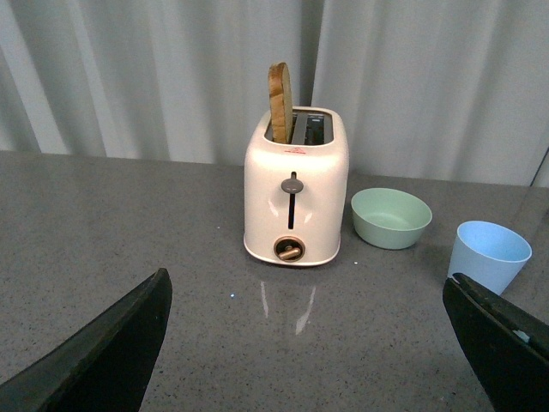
Query: Can you tell how far the spot at x=184, y=105 is from the camera, in cm? Roughly is fine.
Result: about 68 centimetres
Query: So how far away from us is the spot at x=145, y=264 in this picture, in cm? Roughly is fine.
Result: about 46 centimetres
Query: Is the spot at x=408, y=63 further away from the camera than the spot at x=75, y=266? Reply YES or NO.
Result: YES
